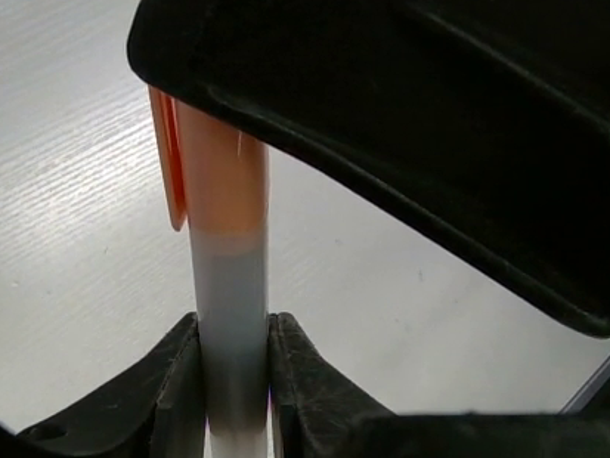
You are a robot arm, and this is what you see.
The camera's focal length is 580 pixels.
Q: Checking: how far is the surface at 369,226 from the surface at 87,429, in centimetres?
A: ~32.9 cm
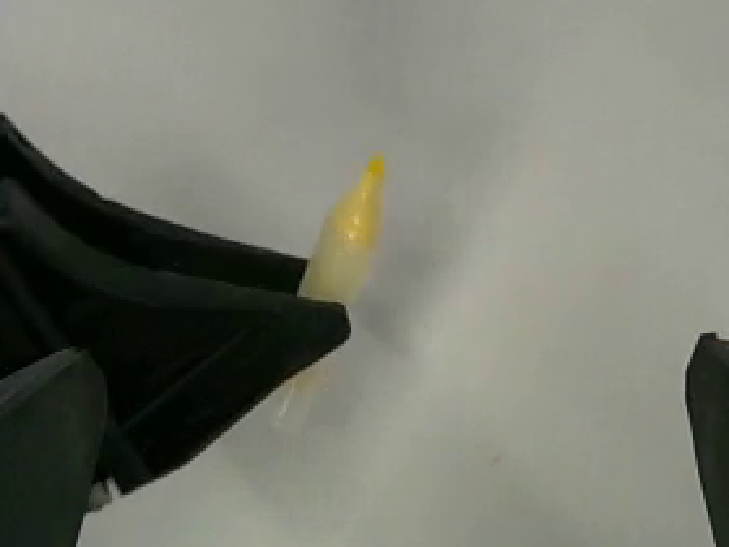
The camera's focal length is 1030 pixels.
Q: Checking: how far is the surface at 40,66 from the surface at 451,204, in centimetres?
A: ~33.8 cm
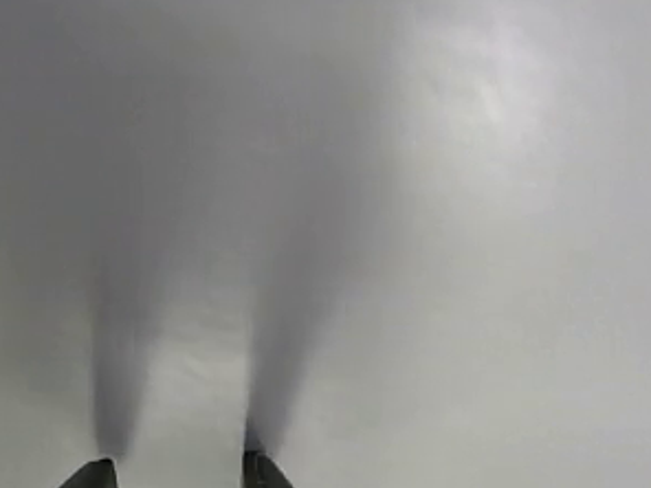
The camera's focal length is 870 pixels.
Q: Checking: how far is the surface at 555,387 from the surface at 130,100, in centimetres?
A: ~7.6 cm
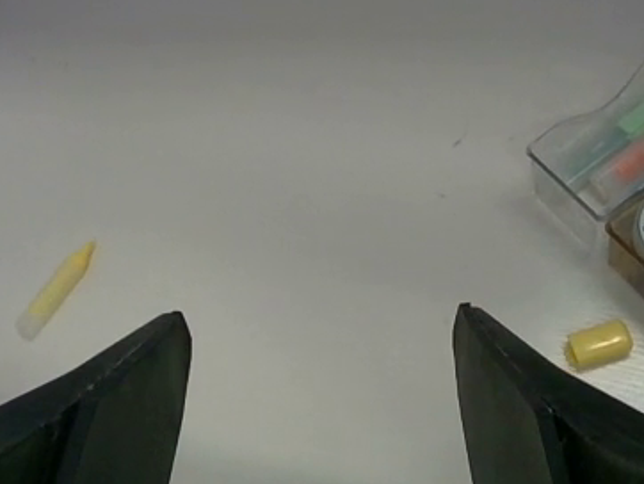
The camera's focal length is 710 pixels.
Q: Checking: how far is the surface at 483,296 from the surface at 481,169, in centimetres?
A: ~10.9 cm
